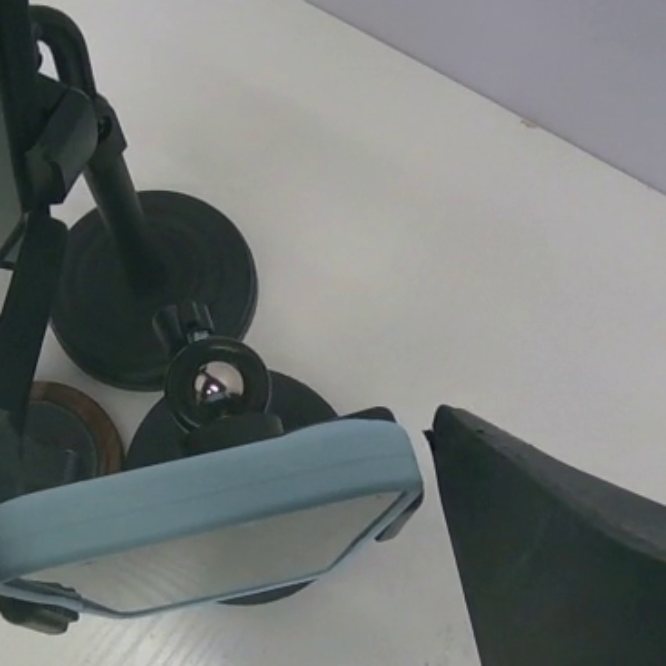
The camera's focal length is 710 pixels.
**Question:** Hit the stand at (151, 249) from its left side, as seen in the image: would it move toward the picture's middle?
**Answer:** Yes

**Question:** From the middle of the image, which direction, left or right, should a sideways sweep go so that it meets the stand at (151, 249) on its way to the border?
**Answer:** Left

